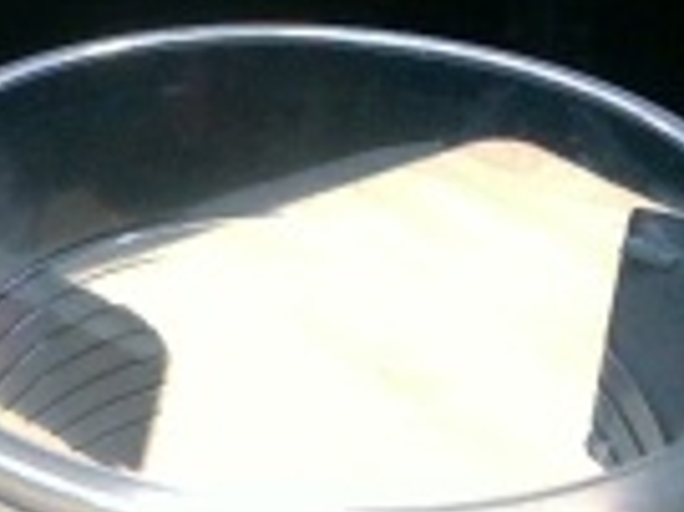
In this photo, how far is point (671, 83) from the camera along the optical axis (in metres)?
1.47

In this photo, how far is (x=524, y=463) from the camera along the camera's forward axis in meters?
0.14

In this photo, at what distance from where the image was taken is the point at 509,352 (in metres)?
0.14

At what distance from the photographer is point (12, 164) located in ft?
0.41

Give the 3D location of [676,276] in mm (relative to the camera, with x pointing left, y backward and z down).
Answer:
(-29, -104, 2)

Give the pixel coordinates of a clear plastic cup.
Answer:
(306,392)

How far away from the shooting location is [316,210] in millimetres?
154

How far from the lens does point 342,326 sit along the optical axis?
0.15 meters

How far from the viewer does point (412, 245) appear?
14.7cm

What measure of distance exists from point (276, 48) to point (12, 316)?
0.164 ft

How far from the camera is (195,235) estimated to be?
150 mm

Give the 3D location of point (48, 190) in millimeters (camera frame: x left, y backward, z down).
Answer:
(37, -135, -8)
